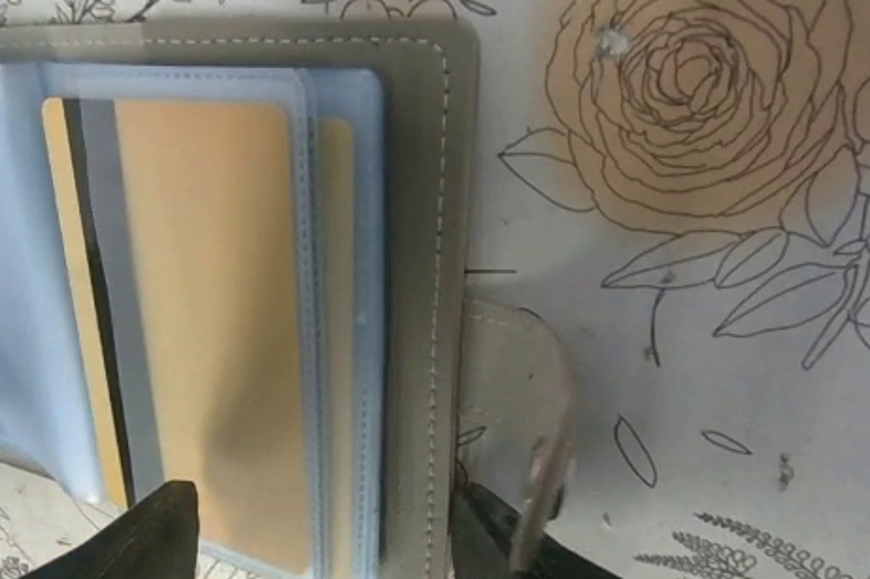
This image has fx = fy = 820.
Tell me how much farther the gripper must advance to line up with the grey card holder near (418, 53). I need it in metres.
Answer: 0.036 m
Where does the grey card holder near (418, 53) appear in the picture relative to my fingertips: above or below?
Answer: Above
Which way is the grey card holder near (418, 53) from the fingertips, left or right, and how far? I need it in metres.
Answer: Right: 0.014 m
